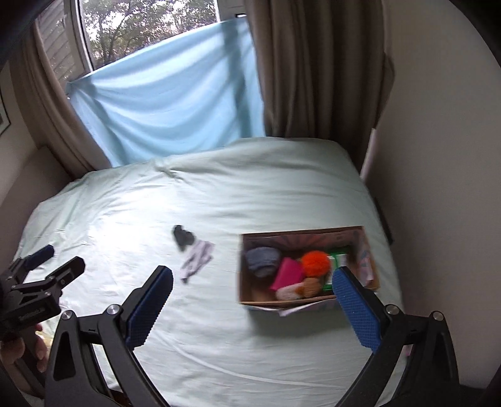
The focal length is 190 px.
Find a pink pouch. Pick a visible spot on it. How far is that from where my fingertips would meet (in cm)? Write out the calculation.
Where the fingertips would meet: pixel (252, 266), depth: about 12.9 cm
Pink pouch: pixel (291, 273), depth: about 44.6 cm
Forward = object depth - fingertip depth = 44.6 - 12.9 = 31.7 cm
Right of the fingertips: about 9.9 cm
Down from the fingertips: about 10.9 cm
Straight-line distance = sqrt(forward^2 + right^2 + down^2) = sqrt(31.7^2 + 9.9^2 + 10.9^2) = 35.0 cm
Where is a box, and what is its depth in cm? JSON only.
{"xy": [254, 293], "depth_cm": 46.4}
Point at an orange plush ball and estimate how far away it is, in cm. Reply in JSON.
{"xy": [315, 262], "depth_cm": 42.5}
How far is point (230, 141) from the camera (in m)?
1.104
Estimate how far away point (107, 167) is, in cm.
110.2
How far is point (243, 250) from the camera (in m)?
0.457
